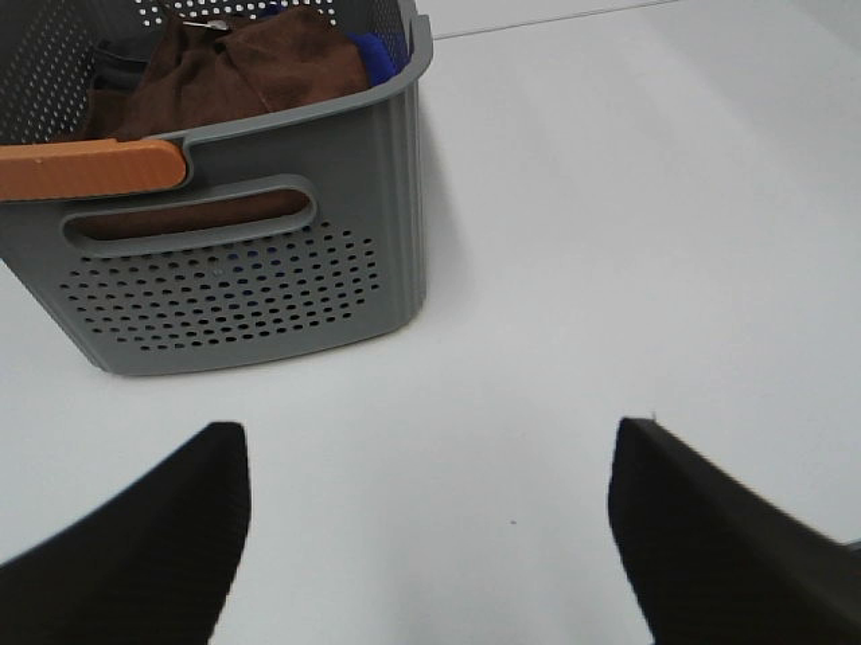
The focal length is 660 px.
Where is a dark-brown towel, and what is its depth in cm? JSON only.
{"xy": [230, 69], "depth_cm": 45.9}
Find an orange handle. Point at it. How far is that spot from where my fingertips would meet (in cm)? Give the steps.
Where the fingertips would meet: pixel (427, 467), depth ~ 12.1 cm
Orange handle: pixel (89, 169), depth ~ 28.6 cm
Ahead = object depth - fingertip depth = 28.6 - 12.1 = 16.5 cm
Right of the fingertips ~ -14.4 cm
Down from the fingertips ~ -8.4 cm
Total distance = sqrt(ahead**2 + right**2 + down**2) = sqrt(16.5**2 + (-14.4)**2 + (-8.4)**2) = 23.5 cm
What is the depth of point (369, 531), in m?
0.366
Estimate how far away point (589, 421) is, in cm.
40.4
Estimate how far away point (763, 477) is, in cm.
37.5
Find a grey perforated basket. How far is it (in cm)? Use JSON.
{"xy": [230, 297], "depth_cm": 37.8}
